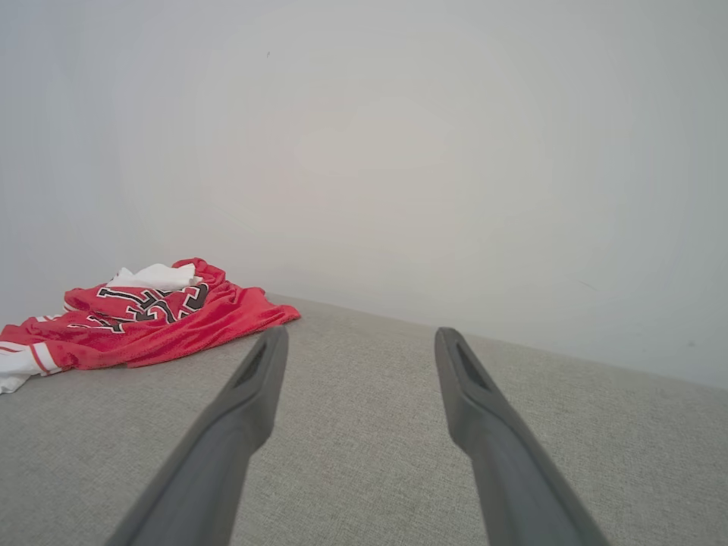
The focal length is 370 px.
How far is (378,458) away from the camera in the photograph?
25.3cm

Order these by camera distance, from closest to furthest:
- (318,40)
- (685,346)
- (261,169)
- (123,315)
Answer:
(123,315) < (685,346) < (318,40) < (261,169)

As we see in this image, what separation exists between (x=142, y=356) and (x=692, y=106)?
0.654m

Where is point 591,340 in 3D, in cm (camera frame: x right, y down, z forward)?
(33.8, 9.9, 54.9)

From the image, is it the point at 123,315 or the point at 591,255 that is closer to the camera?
the point at 123,315

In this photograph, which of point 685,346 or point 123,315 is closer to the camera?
point 123,315

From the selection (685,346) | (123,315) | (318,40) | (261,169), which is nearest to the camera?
(123,315)

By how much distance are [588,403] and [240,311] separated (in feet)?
1.227

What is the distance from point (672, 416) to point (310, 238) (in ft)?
1.862

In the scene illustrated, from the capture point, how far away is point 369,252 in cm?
65.7

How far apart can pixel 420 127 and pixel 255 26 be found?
0.315m

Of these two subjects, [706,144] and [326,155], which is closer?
[706,144]

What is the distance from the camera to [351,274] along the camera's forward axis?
688 mm

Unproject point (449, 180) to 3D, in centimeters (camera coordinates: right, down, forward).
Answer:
(12.5, -13.6, 56.4)

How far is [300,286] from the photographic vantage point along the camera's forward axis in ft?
2.458

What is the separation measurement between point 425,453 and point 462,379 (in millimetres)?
200

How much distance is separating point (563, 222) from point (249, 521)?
506 millimetres

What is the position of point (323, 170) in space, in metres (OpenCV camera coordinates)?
(-0.068, -0.173, 0.643)

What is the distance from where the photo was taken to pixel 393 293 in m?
0.665

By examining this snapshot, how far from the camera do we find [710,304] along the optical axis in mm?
473

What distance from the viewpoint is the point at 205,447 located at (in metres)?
0.066

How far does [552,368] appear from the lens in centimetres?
36.1

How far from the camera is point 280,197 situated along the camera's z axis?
696 millimetres
